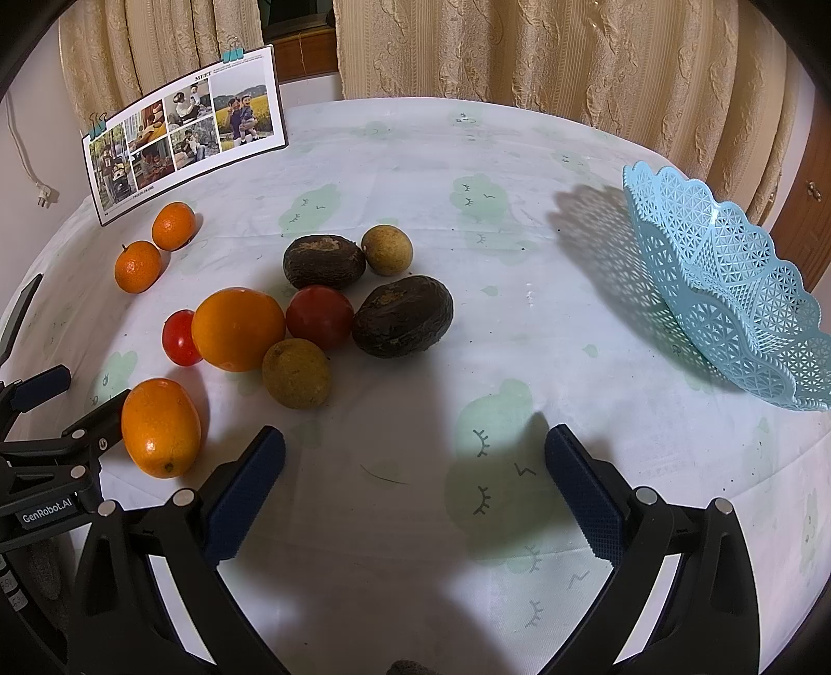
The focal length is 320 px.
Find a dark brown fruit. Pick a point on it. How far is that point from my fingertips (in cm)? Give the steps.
Where the fingertips would meet: at (414, 428), depth ≈ 12.9 cm
Dark brown fruit: at (405, 315), depth ≈ 11.5 cm
Ahead = object depth − fingertip depth = 11.5 − 12.9 = -1.4 cm
Right of the fingertips ≈ -0.3 cm
Down from the fingertips ≈ -4.5 cm
Distance = √(ahead² + right² + down²) = √((-1.4)² + (-0.3)² + (-4.5)²) = 4.7 cm
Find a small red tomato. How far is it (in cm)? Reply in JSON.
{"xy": [177, 340], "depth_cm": 12.0}
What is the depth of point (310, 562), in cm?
8.6
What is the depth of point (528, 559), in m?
0.09
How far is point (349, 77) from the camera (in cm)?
45.0
